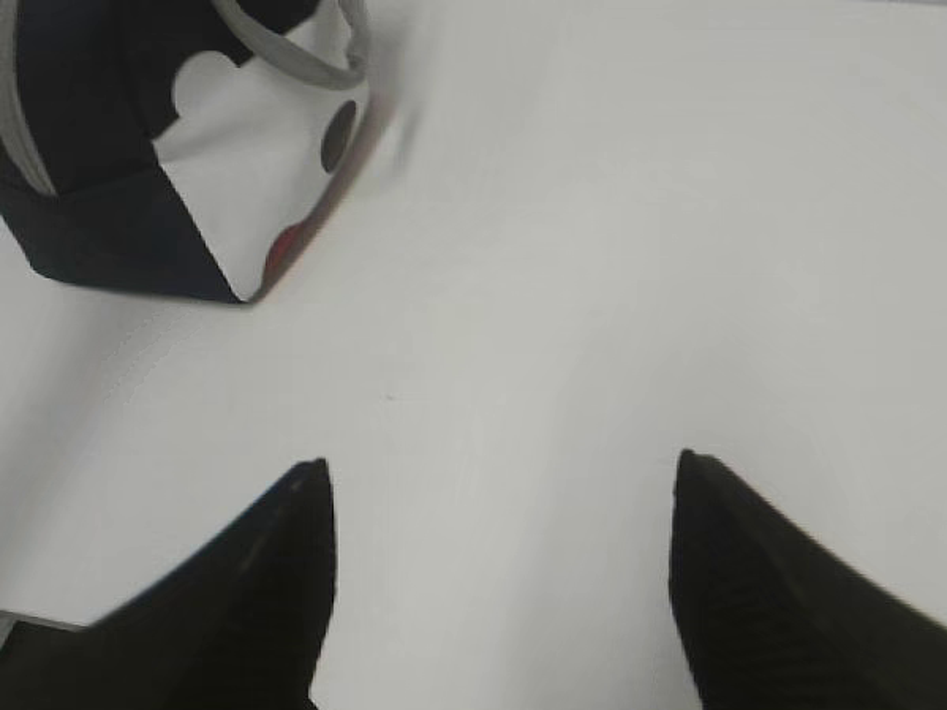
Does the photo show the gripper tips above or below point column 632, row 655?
above

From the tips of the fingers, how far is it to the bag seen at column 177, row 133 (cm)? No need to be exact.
36 cm

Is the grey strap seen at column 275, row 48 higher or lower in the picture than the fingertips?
higher

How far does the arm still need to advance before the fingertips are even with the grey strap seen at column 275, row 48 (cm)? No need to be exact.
34 cm

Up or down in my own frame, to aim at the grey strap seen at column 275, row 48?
up

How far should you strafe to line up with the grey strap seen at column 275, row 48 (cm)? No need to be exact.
11 cm left

